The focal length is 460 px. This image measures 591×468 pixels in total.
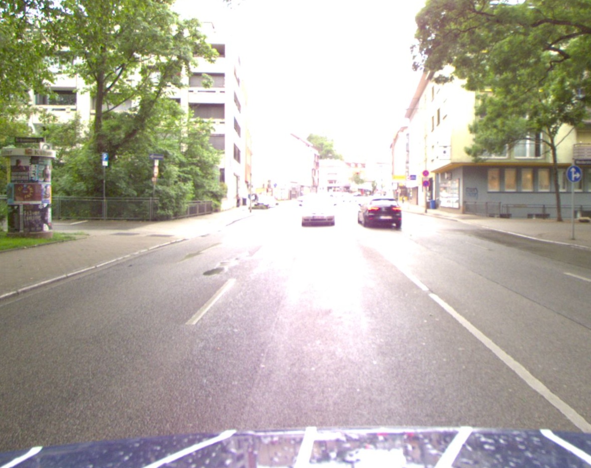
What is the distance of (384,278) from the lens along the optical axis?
8919mm

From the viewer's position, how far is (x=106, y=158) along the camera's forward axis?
2388 cm

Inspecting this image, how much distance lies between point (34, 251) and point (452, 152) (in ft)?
92.2

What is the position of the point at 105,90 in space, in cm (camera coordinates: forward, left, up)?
(2803, 1159, 886)

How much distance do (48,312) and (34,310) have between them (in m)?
0.46

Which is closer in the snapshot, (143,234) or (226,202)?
(143,234)

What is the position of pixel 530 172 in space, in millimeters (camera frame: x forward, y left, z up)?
(33789, -17910, 4701)

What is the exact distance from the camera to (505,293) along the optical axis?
24.5ft

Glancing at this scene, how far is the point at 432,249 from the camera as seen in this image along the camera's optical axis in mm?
13267

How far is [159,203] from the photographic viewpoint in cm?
2427

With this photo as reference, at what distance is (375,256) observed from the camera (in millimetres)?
11933

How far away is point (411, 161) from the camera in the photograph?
248 ft

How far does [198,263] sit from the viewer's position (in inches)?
453

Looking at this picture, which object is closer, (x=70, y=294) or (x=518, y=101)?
(x=70, y=294)

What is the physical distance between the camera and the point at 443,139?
1293 inches

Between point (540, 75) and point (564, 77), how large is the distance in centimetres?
311

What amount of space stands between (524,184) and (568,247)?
70.5ft

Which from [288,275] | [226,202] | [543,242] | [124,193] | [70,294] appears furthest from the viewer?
[226,202]

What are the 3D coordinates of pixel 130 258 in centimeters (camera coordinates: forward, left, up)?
(1226, 429, -59)

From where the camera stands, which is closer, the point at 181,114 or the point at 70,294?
the point at 70,294

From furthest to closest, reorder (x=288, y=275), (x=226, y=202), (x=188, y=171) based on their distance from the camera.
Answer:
1. (x=226, y=202)
2. (x=188, y=171)
3. (x=288, y=275)

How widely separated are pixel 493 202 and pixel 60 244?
80.1ft

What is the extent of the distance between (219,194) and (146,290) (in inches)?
1243
